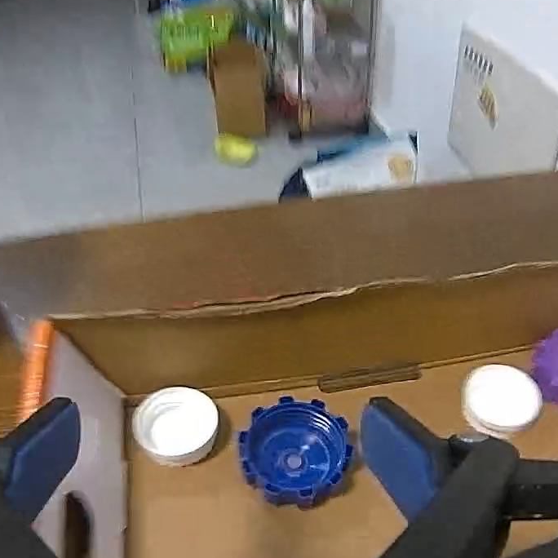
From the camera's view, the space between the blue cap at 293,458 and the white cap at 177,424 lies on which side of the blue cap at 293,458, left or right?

left

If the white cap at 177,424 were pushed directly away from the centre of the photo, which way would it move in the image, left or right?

left

